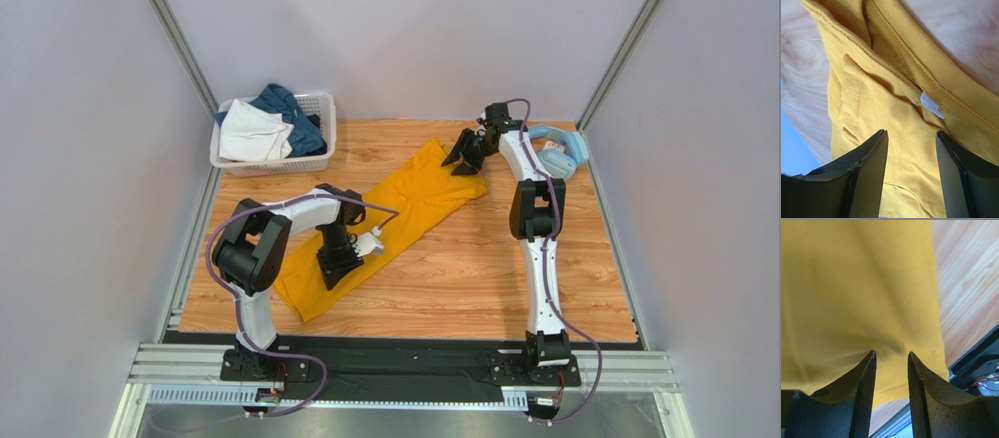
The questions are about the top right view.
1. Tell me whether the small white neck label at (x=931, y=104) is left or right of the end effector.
Right
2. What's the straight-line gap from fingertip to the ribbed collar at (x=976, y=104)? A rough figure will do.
0.06 metres
